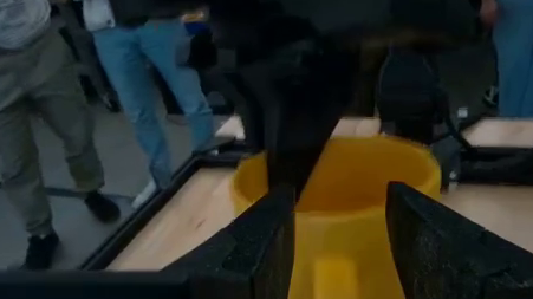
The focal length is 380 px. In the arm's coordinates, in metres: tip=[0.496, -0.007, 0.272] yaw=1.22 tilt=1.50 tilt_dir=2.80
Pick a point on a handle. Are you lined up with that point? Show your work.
Handle: pixel (337, 297)
Going straight down, the gripper lands at: (355, 284)
Offset right in the picture ≈ -0.006 m
Offset up in the picture ≈ -0.003 m
Picture right, in the arm's axes = (cos(yaw), sin(yaw)) = (cos(1.22), sin(1.22)) = (0.344, 0.939)
Picture up, in the arm's axes = (-sin(yaw), cos(yaw)) = (-0.939, 0.344)
Move = offset right × picture right + offset up × picture up = -0.006 × (0.344, 0.939) + (-0.003) × (-0.939, 0.344) = (0.001, -0.007) m
New position = tip + move = (0.496, -0.007) + (0.001, -0.007) = (0.497, -0.014) m
Distance to move = √(0.001² + (-0.007)²) = 0.007 m
Lined up (within 0.02 m)? 0.007 < 0.02, so yes
